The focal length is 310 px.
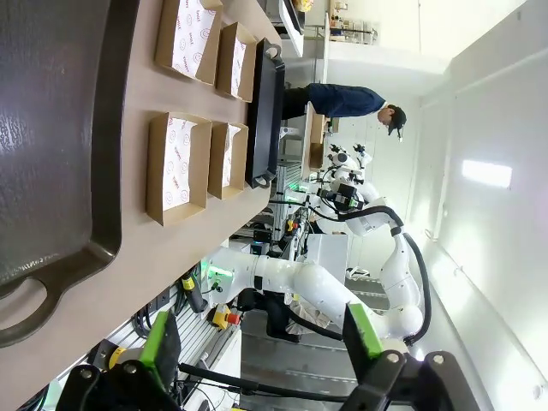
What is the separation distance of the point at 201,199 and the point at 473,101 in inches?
145.09

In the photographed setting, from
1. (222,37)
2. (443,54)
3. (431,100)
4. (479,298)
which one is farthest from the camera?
(431,100)

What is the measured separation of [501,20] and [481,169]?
1.64 metres

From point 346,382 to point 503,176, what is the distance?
325.1 centimetres

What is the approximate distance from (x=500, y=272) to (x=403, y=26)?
345.3cm

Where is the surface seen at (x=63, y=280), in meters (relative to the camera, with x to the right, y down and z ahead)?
(-0.183, 0.061, 0.231)

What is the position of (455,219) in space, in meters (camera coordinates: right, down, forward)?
(2.319, 0.097, 3.390)

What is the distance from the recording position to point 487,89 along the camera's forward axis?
8.345 feet

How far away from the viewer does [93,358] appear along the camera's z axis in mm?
459

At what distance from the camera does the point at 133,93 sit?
327 mm

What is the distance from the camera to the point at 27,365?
0.19m

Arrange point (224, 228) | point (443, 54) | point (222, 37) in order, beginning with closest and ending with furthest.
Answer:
point (222, 37)
point (224, 228)
point (443, 54)

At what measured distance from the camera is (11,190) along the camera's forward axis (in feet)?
0.60

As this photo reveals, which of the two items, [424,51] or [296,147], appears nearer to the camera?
[296,147]

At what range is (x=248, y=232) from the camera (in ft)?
8.85

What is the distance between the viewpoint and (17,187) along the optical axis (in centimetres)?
18.9

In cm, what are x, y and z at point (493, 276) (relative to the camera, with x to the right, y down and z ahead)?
(211.7, 60.5, 234.3)

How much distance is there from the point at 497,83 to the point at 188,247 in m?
3.32

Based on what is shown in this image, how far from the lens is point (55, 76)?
0.20 meters

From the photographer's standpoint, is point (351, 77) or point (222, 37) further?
point (351, 77)

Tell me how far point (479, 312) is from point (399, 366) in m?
3.30

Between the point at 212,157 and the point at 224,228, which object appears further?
the point at 224,228

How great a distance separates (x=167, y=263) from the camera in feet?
1.52
